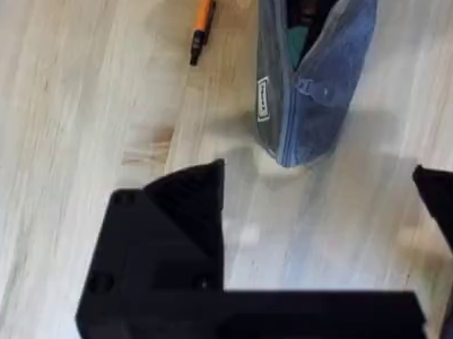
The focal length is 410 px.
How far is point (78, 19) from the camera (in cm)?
43.1
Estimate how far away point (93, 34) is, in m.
0.428
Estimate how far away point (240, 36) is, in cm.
40.5
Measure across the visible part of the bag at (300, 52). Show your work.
Real size ≈ 9.0 cm
Endpoints: (258, 51), (364, 55)
Size in the image = √((364 − 258)² + (55 − 51)²) = 106 px
